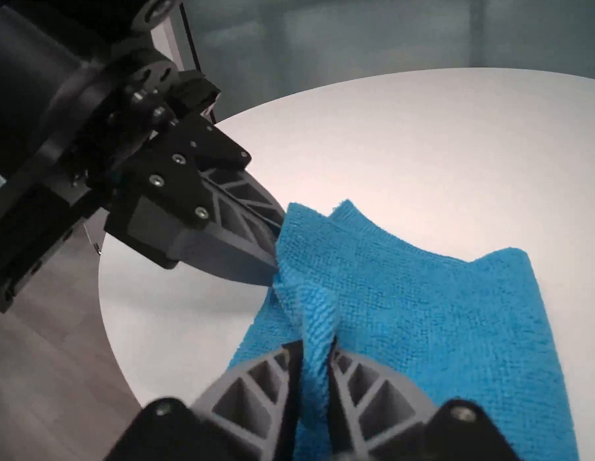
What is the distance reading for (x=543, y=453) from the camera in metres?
0.074

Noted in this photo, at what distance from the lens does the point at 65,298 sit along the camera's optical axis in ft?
4.930

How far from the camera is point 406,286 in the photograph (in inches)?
5.92

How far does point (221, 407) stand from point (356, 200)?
211 mm

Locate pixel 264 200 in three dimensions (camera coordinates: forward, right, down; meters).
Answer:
(0.152, -0.016, -0.015)

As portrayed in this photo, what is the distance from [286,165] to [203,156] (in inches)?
9.10

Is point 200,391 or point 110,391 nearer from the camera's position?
point 200,391

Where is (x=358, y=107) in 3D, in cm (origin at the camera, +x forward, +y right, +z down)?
(51.0, 9.6, -19.7)

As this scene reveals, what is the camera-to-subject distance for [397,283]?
15.3 cm

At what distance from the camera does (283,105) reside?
62.1cm

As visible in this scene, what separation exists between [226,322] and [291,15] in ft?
3.343

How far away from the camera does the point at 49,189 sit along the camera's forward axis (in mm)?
89

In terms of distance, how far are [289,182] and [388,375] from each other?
0.251 metres

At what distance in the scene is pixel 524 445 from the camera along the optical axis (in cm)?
7.8

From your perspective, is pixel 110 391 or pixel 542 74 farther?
pixel 110 391

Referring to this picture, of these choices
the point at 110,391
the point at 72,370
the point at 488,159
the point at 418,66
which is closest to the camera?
the point at 488,159

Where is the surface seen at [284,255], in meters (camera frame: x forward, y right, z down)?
(0.137, -0.006, 0.010)

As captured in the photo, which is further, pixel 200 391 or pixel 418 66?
pixel 418 66

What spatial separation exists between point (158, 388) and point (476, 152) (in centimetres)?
32.7

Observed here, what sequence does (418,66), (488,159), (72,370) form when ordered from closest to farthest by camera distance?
(488,159) → (418,66) → (72,370)

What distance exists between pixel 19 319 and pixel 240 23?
1706 mm

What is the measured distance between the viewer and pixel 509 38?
71.5 centimetres

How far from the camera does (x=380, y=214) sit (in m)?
0.236
